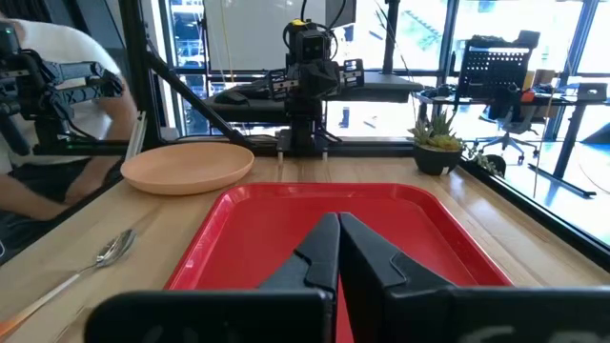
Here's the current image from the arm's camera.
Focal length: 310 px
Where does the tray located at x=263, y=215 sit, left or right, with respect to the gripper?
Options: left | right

left

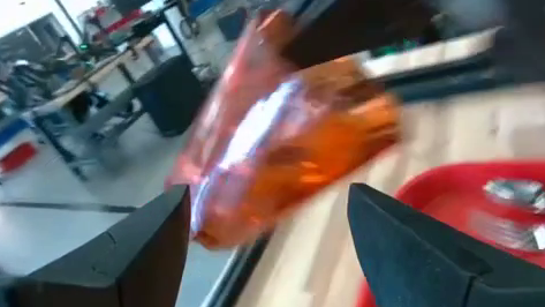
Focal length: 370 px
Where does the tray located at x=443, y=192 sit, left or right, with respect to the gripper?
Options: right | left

right

